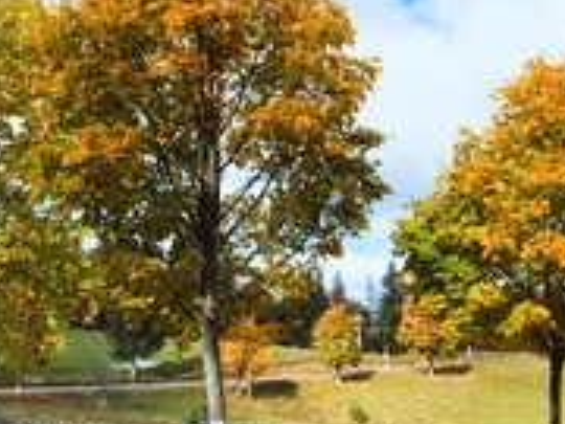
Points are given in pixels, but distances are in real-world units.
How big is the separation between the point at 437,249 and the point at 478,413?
162ft

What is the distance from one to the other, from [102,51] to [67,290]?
27.5 ft

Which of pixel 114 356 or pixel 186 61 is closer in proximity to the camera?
pixel 186 61

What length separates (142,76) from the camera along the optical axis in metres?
19.8

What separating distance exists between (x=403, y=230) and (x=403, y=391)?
179ft

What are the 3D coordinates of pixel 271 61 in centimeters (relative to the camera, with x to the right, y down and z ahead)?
(-14, -286, 1971)

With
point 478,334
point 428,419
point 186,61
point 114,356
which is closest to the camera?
point 186,61

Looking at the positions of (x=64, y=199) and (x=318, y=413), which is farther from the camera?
(x=318, y=413)

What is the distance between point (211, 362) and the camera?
19916mm

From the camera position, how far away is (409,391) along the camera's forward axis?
77440 millimetres

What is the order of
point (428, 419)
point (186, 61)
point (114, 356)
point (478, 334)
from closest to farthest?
1. point (186, 61)
2. point (478, 334)
3. point (428, 419)
4. point (114, 356)

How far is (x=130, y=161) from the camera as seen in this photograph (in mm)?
20010

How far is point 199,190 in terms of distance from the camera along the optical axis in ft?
68.4

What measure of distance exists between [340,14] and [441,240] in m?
6.70

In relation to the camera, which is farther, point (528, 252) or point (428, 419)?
point (428, 419)

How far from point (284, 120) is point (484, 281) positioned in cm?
686

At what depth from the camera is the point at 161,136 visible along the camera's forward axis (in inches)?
801

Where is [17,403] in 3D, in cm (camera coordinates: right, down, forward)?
(-1437, 1083, 6175)

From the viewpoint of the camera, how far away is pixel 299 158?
20.4 meters

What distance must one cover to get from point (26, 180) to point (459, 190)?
31.1 feet

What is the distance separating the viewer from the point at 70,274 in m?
26.1

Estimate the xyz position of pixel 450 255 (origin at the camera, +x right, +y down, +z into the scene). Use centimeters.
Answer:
(398, 105, 2375)

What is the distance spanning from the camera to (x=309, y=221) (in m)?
20.9
